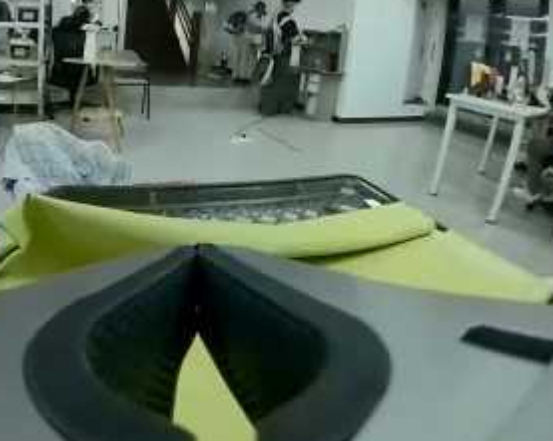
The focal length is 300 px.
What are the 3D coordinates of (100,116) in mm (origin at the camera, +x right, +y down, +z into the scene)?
(-1361, -743, 1977)

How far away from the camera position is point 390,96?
14.535 feet

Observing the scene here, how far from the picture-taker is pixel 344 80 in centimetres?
385.0

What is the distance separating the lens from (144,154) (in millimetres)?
2119

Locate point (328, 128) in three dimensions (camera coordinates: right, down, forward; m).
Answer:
(0.680, -1.102, 3.726)

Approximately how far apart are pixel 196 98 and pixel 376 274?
3.894 meters

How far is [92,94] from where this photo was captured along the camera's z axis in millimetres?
2569

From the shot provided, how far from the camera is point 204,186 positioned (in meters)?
0.517

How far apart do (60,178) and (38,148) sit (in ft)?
0.437

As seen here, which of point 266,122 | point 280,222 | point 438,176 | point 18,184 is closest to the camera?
point 280,222

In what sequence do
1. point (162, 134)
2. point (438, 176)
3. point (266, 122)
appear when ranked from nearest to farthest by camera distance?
point (438, 176)
point (162, 134)
point (266, 122)

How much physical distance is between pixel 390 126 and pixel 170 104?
3212 mm

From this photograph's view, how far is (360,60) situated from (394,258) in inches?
161.90

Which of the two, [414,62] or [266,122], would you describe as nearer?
[266,122]

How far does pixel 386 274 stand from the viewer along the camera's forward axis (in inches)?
16.03

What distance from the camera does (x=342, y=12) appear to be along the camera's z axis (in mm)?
3483

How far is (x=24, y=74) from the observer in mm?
2073

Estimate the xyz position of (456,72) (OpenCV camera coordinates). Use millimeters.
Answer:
(3291, -2258, 4722)

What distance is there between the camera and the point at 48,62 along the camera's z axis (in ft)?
7.319

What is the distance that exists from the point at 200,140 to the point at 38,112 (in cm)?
174.9

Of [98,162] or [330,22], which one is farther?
[330,22]

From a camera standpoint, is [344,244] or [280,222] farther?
[280,222]

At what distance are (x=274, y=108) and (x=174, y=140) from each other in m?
1.839
